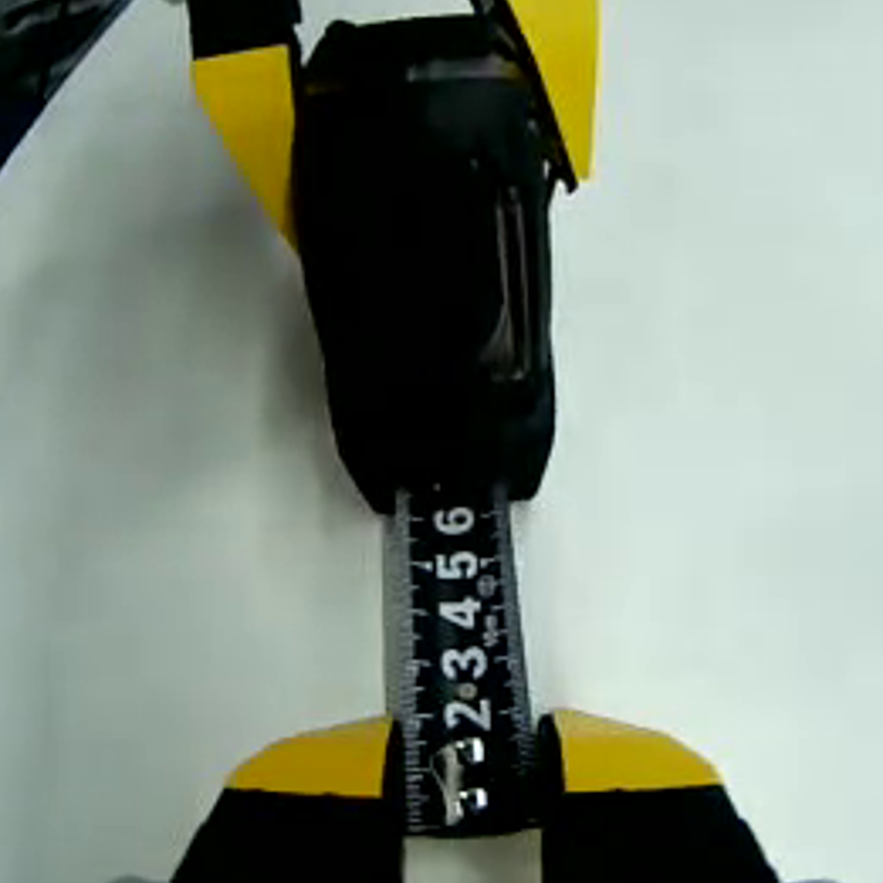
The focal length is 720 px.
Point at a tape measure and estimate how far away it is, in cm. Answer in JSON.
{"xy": [461, 712], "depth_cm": 11.6}
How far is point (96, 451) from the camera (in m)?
0.17
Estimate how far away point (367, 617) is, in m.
0.14
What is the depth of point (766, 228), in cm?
21.5
